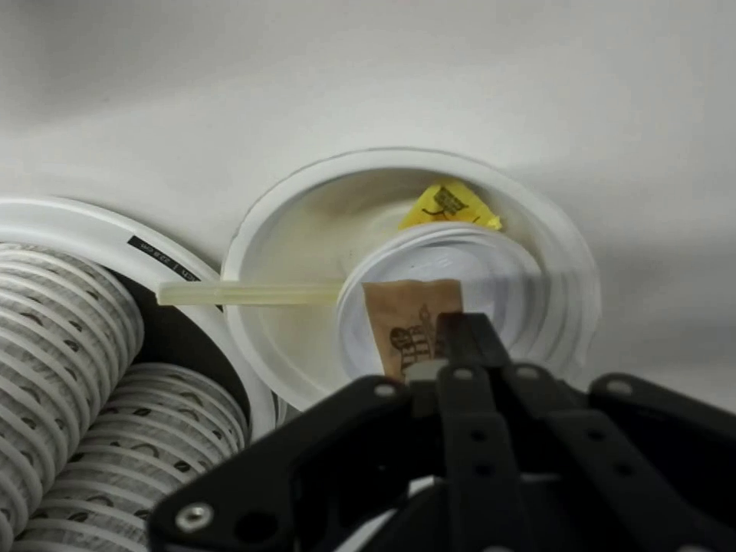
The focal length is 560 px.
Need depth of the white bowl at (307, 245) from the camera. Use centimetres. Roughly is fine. Roughly 26 centimetres from the viewpoint.
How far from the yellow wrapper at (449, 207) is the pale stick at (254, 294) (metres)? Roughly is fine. Looks like 0.09 metres.
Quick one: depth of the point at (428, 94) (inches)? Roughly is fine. Depth: 9 inches.
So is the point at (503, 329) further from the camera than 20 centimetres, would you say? yes
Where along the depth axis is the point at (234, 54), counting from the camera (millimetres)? Its depth is about 230 millimetres.
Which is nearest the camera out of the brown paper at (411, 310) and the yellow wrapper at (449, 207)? It looks like the brown paper is nearer.
